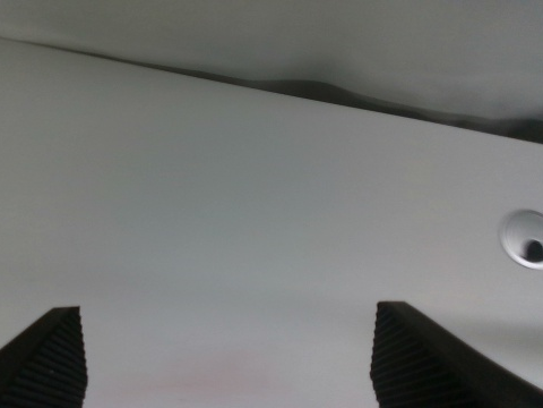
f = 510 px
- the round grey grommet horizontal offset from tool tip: 0.28 m right.
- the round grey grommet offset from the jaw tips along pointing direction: 0.33 m.
